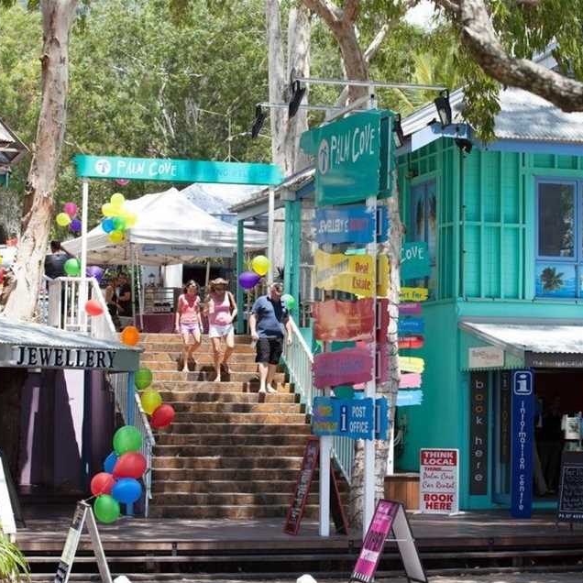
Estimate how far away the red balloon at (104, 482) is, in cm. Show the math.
Edges: (90, 483), (115, 483)
Real size ≈ 28.1 cm
Apparent size = 115 - 90 = 25 px
Focal length ≈ 1510 px
Distance from the camera = focal length × real size / apparent size = 1510 × 28.1 / 25 = 1697.2 cm
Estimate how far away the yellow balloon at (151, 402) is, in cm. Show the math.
Edges: (150, 388), (150, 415)
Real size ≈ 34.8 cm
Apparent size = 415 - 388 = 27 px
Distance from the camera = focal length × real size / apparent size = 1510 × 34.8 / 27 = 1946.2 cm
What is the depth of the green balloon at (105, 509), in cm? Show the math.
Edges: (106, 494), (106, 524)
Real size ≈ 33.6 cm
Apparent size = 524 - 494 = 30 px
Distance from the camera = focal length × real size / apparent size = 1510 × 33.6 / 30 = 1691.2 cm
